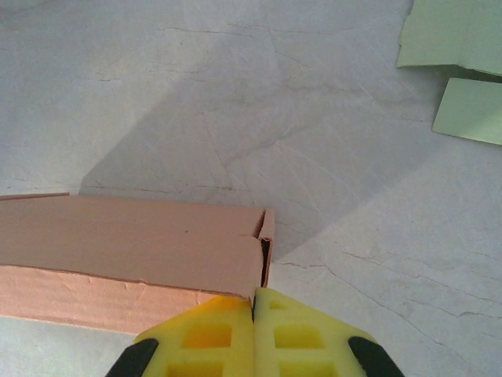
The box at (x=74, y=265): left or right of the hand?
Left

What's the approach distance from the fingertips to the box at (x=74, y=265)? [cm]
0.6 cm

